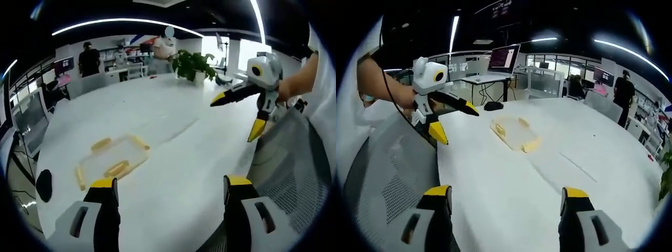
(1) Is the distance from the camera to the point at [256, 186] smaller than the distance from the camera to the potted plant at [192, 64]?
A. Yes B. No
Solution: A
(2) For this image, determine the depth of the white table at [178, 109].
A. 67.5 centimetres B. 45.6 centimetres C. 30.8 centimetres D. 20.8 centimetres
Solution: B
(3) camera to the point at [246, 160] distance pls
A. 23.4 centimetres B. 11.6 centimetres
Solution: A
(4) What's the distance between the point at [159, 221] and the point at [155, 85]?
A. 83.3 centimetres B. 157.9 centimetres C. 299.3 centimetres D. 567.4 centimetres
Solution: A
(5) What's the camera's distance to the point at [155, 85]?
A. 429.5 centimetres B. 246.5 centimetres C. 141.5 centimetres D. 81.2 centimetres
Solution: D
